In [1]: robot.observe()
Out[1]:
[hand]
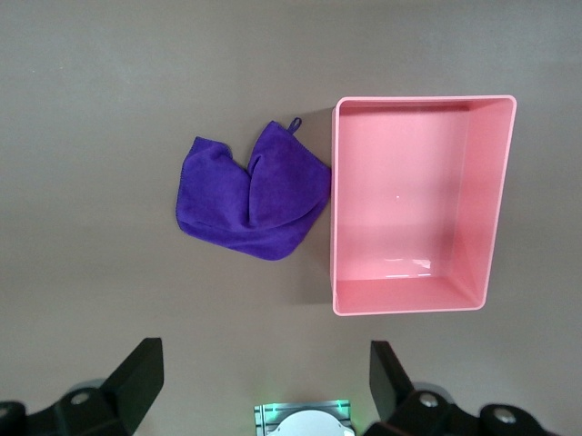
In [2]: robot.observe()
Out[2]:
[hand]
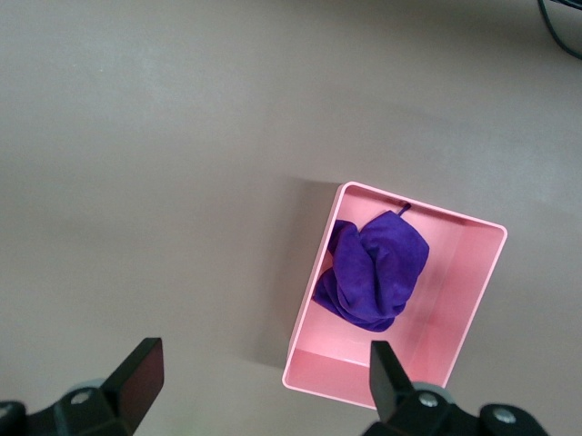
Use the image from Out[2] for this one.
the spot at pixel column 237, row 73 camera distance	0.540 m
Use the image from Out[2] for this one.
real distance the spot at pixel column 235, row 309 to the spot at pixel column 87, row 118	0.391 m
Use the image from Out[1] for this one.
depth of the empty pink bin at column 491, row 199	0.519 m
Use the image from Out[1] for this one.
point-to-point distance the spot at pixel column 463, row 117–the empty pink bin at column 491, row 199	0.142 m
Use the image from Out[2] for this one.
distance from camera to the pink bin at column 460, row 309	0.541 m
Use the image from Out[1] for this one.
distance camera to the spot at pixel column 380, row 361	0.129 m
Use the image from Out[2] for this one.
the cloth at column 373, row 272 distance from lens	0.559 m
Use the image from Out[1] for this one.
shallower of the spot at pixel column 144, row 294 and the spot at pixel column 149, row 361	the spot at pixel column 149, row 361
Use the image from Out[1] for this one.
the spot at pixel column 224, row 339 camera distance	0.664 m
